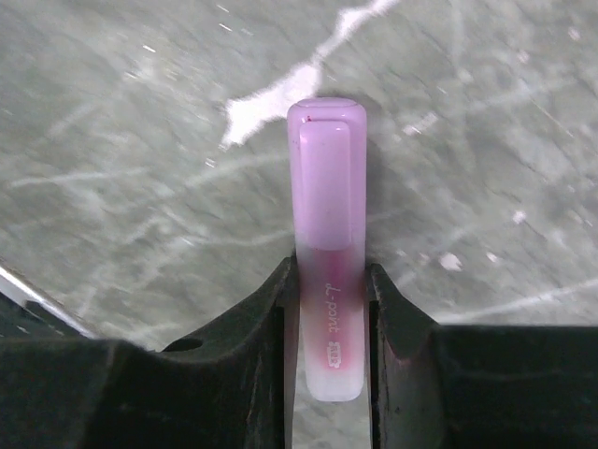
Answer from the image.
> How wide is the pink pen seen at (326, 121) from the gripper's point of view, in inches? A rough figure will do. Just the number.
1
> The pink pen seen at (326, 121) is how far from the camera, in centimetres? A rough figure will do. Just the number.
11
